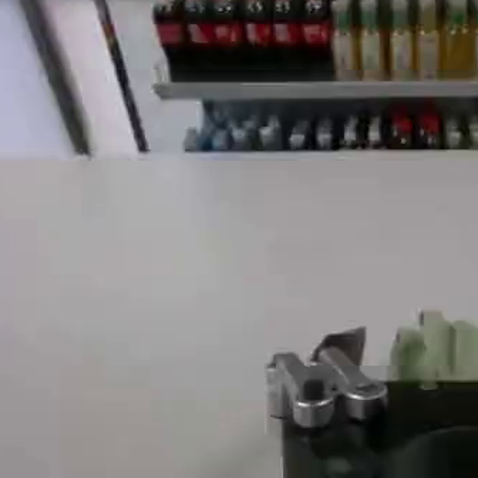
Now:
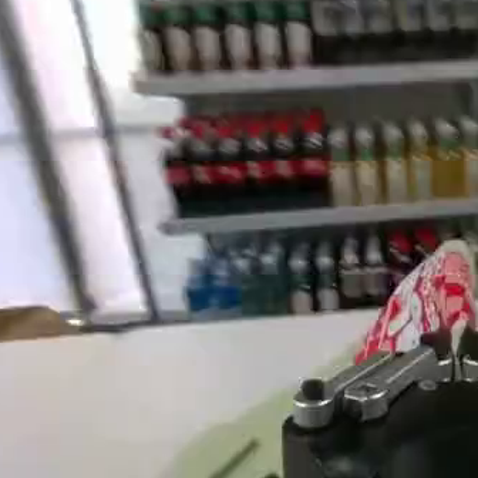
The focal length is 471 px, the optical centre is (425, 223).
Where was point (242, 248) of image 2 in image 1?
[242, 120]
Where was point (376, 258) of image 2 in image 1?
[376, 137]
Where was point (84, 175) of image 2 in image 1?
[81, 40]
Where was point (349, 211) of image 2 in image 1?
[350, 85]
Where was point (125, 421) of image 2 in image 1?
[93, 222]
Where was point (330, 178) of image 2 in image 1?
[331, 47]
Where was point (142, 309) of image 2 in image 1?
hidden
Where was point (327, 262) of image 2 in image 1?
[327, 138]
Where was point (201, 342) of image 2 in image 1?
[176, 168]
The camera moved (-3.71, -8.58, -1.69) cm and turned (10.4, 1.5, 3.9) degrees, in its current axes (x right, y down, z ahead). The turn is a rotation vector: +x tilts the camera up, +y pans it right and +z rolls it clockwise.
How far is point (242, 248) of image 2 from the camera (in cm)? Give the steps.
Same point in image 1: (242, 120)
Lens distortion: small
Corrected for the turn = (242, 120) rotated by (-10.4, -1.5, -3.9) degrees = (228, 219)
Disparity in y = 219 − 248 = -29 px
Pixels from centre = 219 − 223 = -4 px
Depth = (focal length × move down − pixels from centre × move ahead) ÷ disparity = (471 × (-8.58) − (-4) × (-1.69)) ÷ (-29) = (-4041.18 − 6.76) ÷ (-29) = -4047.94 ÷ (-29) = 139.6 cm
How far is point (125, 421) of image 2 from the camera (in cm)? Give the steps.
Same point in image 1: (93, 222)
Lens distortion: small
Corrected for the turn = (93, 222) rotated by (-10.4, -1.5, -3.9) degrees = (71, 333)
Disparity in y = 333 − 421 = -88 px
Pixels from centre = 333 − 223 = 110 px
Depth = (focal length × move down − pixels from centre × move ahead) ÷ disparity = (471 × (-8.58) − 110 × (-1.69)) ÷ (-88) = (-4041.18 − (-185.9)) ÷ (-88) = -3855.28 ÷ (-88) = 43.8 cm
